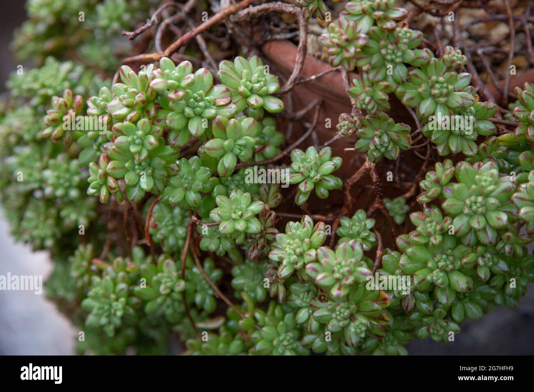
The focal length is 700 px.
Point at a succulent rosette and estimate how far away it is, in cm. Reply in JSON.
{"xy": [479, 202], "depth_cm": 30.4}
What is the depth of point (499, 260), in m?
0.321
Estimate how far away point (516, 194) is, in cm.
30.0
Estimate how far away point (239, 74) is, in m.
0.337
